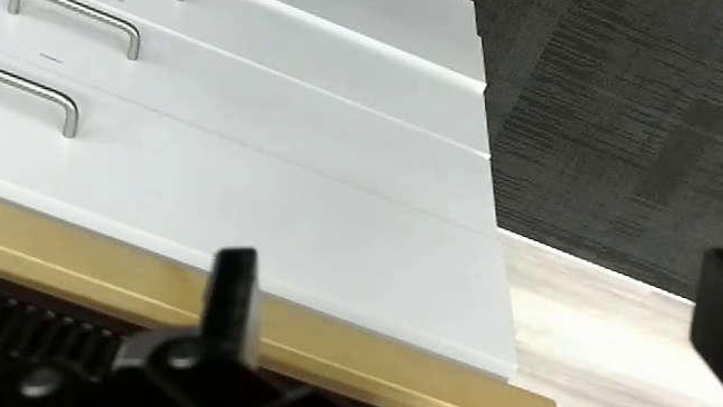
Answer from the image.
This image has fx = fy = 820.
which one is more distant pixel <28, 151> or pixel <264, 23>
Pixel <264, 23>.
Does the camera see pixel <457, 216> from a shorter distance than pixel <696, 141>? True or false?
True.
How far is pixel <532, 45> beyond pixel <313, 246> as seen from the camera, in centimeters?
About 75.4 cm.
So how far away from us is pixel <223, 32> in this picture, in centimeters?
About 78.9 cm.
